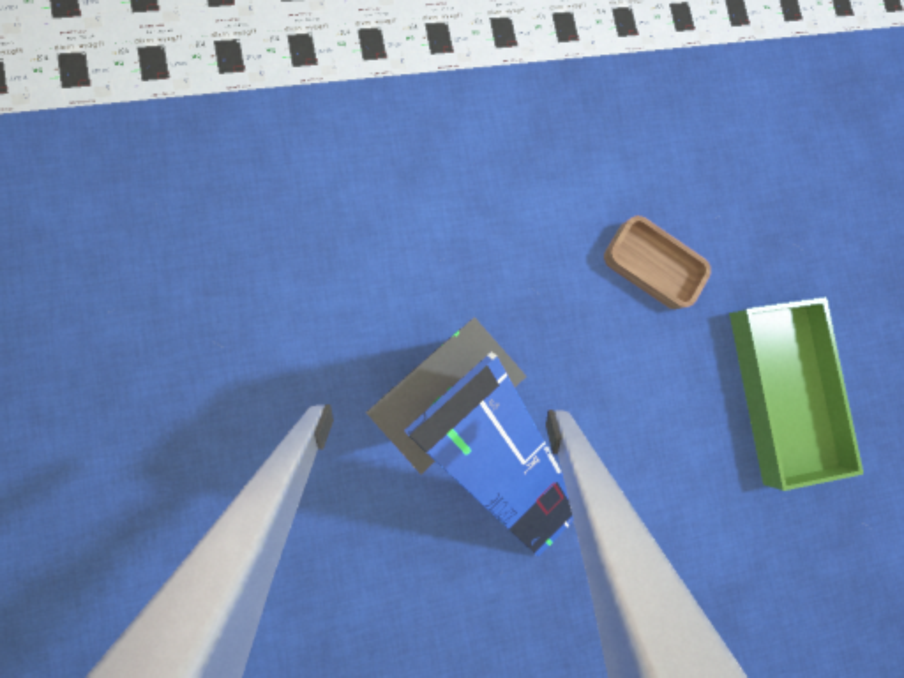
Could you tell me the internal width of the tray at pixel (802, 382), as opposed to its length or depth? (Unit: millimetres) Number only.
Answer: 57
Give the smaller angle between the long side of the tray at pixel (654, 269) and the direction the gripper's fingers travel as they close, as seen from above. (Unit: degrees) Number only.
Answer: 31
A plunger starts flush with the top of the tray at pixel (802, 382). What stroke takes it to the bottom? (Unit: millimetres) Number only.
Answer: 13
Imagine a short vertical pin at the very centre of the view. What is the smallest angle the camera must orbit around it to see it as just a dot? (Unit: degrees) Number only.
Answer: 8
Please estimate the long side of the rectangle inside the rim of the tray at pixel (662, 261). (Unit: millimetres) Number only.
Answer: 62
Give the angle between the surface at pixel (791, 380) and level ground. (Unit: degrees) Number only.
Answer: 0
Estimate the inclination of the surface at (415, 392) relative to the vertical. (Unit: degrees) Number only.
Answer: 90
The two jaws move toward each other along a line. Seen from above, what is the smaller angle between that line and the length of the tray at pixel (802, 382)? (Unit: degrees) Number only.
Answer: 80
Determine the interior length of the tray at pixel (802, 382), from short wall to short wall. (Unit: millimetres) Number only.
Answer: 117
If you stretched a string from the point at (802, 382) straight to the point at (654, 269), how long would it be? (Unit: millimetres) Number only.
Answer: 136
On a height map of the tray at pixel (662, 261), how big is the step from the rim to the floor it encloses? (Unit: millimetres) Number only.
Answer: 8
